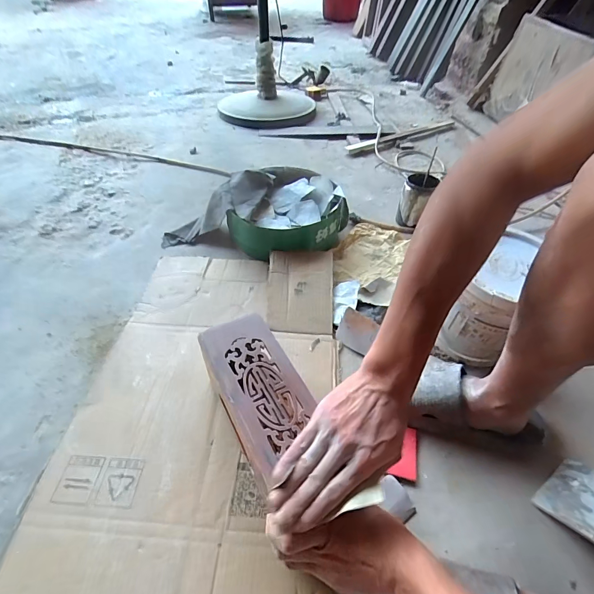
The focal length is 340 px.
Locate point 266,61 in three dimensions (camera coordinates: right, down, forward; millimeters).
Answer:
(-113, -859, 1250)

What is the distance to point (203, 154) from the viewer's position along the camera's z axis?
1.100m

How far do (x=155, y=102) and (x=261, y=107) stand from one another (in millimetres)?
491

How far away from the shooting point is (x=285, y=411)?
0.408m

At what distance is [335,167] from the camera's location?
3.534 feet

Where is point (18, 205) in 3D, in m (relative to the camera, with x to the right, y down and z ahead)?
(-0.726, -0.238, 0.892)

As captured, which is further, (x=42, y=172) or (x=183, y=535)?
(x=42, y=172)

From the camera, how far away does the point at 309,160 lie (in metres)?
1.105

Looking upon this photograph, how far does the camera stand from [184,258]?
758mm

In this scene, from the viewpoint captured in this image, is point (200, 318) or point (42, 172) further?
point (42, 172)

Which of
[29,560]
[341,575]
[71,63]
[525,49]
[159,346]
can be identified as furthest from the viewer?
[71,63]

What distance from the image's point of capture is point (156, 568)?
39.6 centimetres

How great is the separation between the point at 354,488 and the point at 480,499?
257mm

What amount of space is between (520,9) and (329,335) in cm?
145.0

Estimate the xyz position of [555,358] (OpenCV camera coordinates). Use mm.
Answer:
(261, 62, 345)

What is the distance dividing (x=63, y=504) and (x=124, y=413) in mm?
124

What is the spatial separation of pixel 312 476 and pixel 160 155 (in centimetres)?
107.1

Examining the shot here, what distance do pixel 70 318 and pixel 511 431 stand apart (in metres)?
0.782

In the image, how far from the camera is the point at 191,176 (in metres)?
1.014

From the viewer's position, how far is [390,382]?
0.350 metres

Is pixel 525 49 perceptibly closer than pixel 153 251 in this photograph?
No

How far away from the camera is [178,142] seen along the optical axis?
3.779 feet

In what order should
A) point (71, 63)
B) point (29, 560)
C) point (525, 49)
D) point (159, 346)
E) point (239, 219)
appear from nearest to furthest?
point (29, 560) < point (159, 346) < point (239, 219) < point (525, 49) < point (71, 63)
